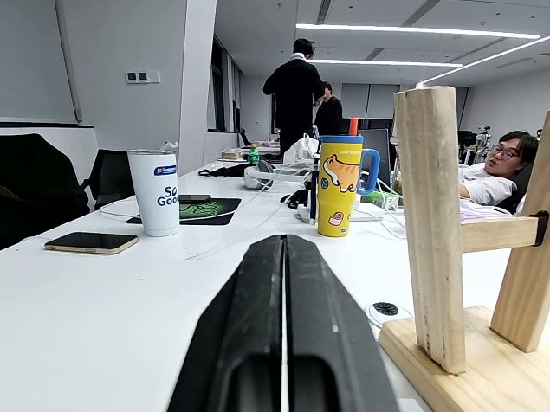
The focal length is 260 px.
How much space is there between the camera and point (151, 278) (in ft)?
1.257

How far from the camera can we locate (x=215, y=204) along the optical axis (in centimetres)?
80.8

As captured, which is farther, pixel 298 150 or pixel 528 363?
pixel 298 150

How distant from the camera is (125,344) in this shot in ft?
0.844

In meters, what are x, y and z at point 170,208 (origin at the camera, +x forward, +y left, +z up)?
(0.546, 0.216, -0.005)

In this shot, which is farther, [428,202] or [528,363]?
[528,363]

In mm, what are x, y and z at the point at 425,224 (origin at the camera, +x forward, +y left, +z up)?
(173, -101, -13)

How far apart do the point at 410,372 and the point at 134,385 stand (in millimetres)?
235

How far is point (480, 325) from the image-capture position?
252 mm

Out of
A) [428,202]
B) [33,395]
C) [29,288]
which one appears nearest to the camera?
[428,202]

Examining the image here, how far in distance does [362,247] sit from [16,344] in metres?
0.507

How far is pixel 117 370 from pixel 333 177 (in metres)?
0.450

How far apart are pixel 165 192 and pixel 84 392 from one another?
1.234 ft

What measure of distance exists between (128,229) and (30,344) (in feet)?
1.146

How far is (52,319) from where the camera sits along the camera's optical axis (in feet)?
0.958

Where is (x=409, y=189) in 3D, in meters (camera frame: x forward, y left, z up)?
(0.180, -0.093, 0.011)

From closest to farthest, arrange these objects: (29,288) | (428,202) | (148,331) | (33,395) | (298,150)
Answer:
(428,202)
(33,395)
(148,331)
(29,288)
(298,150)

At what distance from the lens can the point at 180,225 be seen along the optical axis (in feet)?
2.053

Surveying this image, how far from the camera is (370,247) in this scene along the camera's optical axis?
0.512 meters

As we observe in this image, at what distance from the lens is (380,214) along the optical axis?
0.698m

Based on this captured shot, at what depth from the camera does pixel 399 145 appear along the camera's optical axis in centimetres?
18.3

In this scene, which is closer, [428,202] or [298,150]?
[428,202]

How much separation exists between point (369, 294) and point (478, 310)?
0.120 m
